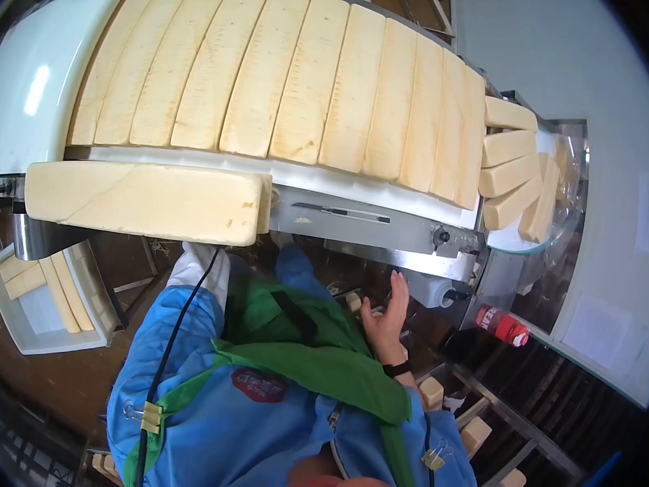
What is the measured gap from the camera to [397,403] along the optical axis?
0.228 metres

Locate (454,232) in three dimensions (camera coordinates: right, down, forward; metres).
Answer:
(0.324, -0.026, 0.563)

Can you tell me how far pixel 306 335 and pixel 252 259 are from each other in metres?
0.935

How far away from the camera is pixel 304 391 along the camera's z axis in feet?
0.705

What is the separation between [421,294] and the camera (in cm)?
73.2

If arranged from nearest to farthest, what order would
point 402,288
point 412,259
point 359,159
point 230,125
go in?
point 230,125 → point 359,159 → point 402,288 → point 412,259

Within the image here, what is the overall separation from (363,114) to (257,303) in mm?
456

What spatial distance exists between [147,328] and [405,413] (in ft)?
1.032

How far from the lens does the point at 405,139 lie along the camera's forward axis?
0.410 m

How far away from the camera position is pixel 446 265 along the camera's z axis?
599mm

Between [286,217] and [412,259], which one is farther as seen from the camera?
[412,259]

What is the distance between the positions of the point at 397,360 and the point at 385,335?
6.6cm

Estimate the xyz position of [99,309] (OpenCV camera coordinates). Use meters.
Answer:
(-0.631, 0.192, 0.473)

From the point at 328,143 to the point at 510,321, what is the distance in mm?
741

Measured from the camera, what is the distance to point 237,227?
24.6cm

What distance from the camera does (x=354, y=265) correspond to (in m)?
1.483

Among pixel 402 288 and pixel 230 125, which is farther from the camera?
pixel 402 288

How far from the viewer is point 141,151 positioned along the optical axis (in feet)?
1.065

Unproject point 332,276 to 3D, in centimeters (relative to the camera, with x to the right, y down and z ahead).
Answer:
(4.5, 19.7, 146.3)

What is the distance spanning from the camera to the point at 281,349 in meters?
0.257

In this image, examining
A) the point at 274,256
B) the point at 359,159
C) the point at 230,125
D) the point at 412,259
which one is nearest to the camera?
the point at 230,125

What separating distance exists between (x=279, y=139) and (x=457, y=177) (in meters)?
0.372
